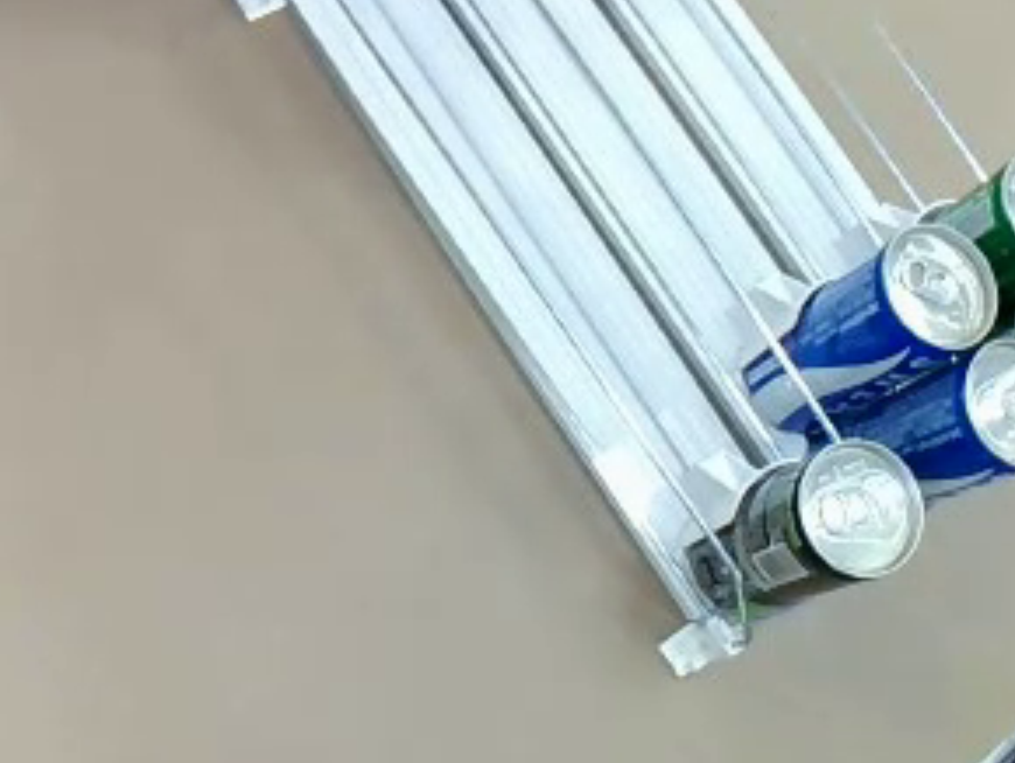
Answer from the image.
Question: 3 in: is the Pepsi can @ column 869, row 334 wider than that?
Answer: nope

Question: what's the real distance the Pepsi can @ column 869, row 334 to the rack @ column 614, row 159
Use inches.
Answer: approx. 6.9 in

